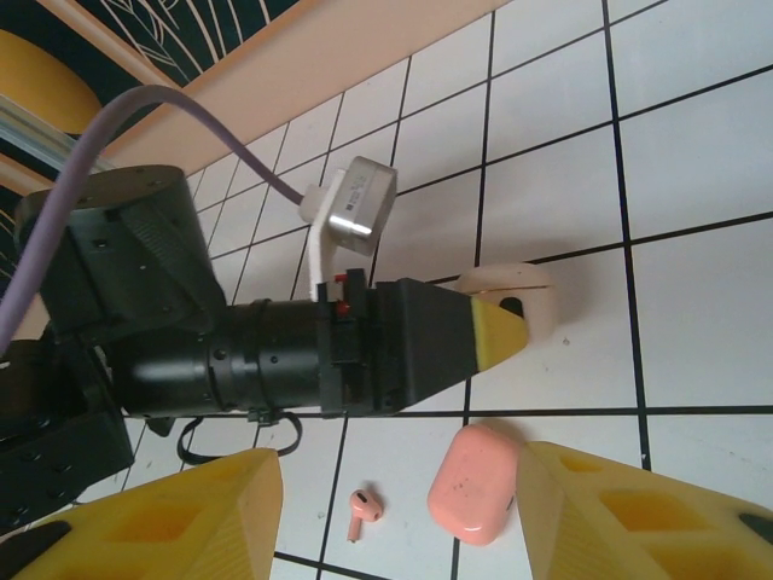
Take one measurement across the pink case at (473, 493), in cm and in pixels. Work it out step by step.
True span ≈ 5.8 cm
Endpoints: (454, 534), (501, 435)
Apparent span = √((501 - 454)² + (534 - 435)²) = 110 px
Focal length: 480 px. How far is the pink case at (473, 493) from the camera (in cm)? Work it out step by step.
Depth = focal length · true span / apparent span = 480 · 5.8 / 110 = 25.3 cm
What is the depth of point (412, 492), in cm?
29.7
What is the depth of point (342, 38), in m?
0.524
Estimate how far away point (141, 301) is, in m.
0.203
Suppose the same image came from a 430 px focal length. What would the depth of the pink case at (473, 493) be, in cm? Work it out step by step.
Depth = focal length · true span / apparent span = 430 · 5.8 / 110 = 22.7 cm
